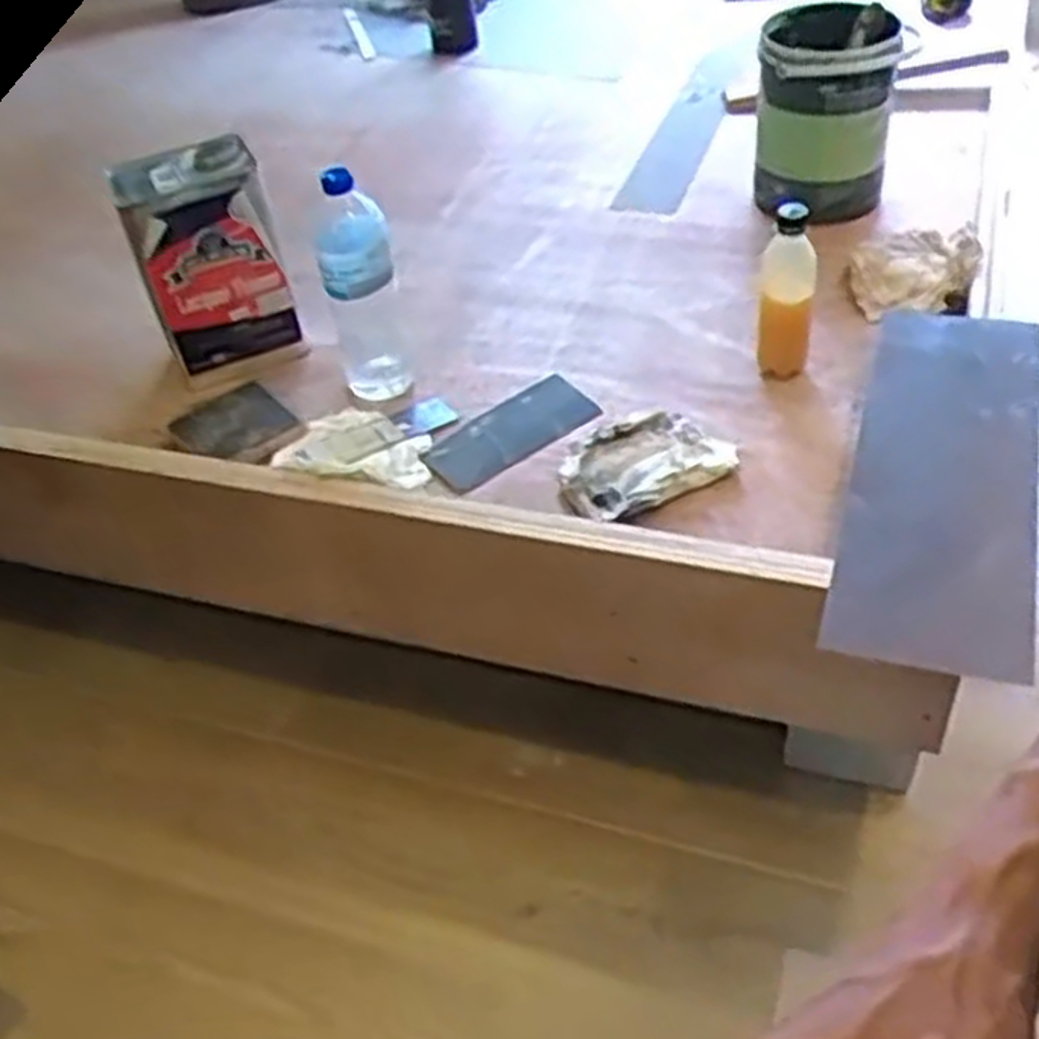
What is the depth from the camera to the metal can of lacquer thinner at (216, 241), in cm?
116.4
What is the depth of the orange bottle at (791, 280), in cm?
114.2
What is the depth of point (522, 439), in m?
1.144
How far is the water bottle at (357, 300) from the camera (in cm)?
112.7
